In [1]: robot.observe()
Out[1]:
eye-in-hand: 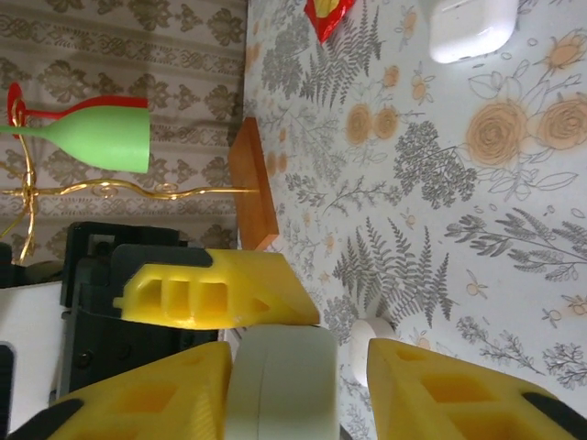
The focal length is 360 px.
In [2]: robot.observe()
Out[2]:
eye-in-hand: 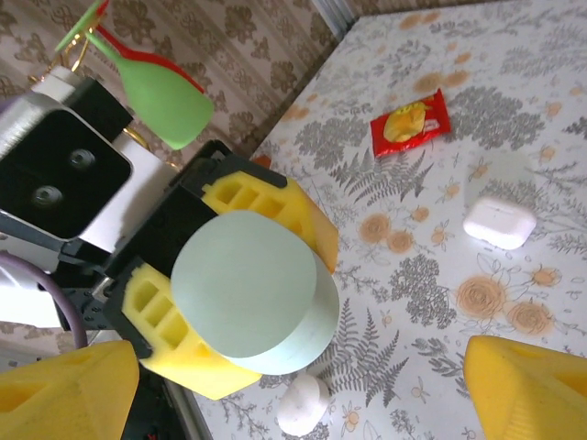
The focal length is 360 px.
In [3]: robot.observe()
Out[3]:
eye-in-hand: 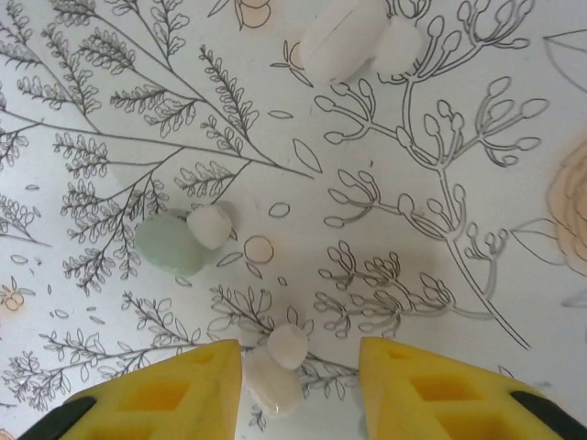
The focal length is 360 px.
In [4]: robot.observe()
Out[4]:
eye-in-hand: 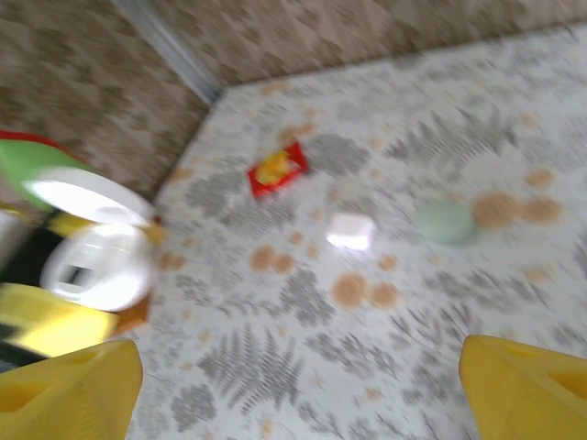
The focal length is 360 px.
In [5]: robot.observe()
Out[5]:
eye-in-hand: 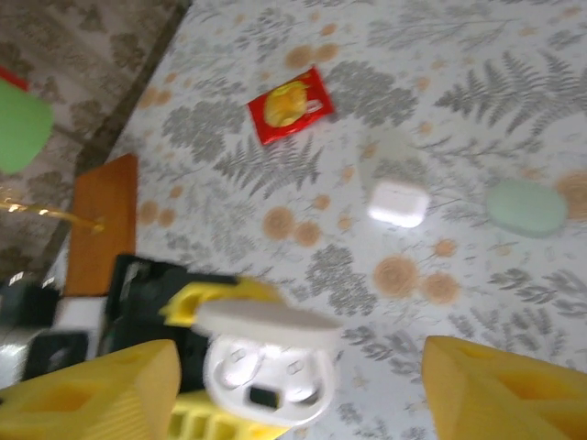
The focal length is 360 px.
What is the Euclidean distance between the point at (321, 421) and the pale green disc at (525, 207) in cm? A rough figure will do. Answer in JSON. {"answer_cm": 26}
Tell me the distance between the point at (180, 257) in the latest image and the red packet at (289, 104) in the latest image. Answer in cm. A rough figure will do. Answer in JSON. {"answer_cm": 24}
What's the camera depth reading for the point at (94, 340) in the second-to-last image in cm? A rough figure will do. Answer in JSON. {"answer_cm": 16}
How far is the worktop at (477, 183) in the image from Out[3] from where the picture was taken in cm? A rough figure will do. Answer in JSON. {"answer_cm": 9}
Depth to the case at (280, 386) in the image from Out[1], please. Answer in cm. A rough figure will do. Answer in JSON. {"answer_cm": 8}
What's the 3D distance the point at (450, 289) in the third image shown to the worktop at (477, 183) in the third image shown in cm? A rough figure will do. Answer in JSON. {"answer_cm": 3}
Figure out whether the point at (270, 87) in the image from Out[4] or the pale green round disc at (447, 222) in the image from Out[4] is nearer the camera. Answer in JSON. {"answer": "pale green round disc at (447, 222) in the image from Out[4]"}
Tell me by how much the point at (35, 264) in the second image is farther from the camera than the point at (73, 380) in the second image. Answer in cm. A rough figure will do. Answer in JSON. {"answer_cm": 17}
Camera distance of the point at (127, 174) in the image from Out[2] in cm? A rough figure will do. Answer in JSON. {"answer_cm": 14}
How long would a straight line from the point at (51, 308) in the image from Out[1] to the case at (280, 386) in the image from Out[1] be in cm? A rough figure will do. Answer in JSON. {"answer_cm": 10}
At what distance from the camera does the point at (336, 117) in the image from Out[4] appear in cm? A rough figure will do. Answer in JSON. {"answer_cm": 58}
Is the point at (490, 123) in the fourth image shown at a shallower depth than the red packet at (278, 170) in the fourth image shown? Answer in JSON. {"answer": true}
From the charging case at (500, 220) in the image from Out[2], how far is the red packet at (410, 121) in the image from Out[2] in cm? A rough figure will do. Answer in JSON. {"answer_cm": 20}
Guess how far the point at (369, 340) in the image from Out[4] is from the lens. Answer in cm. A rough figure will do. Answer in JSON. {"answer_cm": 37}
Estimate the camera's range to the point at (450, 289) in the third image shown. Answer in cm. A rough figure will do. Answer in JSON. {"answer_cm": 10}
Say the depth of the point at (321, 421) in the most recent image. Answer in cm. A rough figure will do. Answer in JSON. {"answer_cm": 33}
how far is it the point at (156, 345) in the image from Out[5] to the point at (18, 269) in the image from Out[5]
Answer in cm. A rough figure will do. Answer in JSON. {"answer_cm": 68}
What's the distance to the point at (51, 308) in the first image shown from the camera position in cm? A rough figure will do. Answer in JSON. {"answer_cm": 14}
